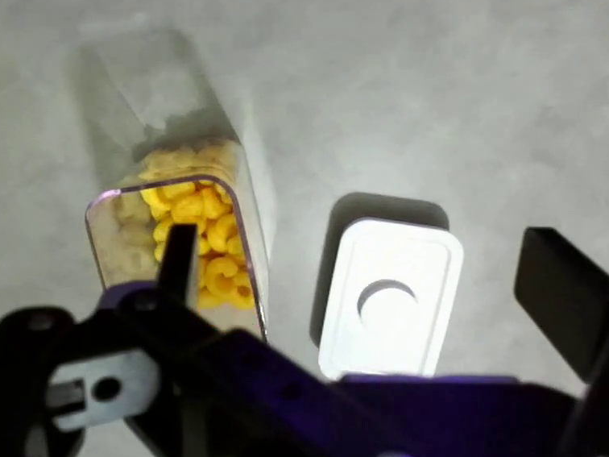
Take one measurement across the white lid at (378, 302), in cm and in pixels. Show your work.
Real span ≈ 11.6 cm
Edges: (329, 293), (450, 316)
Span in pixels = √((450 − 329)² + (316 − 293)²) = 123 px
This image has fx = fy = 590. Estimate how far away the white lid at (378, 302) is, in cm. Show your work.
Depth = focal length × real span ÷ span in pixels = 590 × 11.6 ÷ 123 = 55.6 cm
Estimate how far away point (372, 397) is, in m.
0.089
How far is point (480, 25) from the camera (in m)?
0.479
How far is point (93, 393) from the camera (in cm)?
11.2
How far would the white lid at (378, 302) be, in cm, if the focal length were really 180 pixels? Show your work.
Depth = focal length × real span ÷ span in pixels = 180 × 11.6 ÷ 123 = 17.0 cm
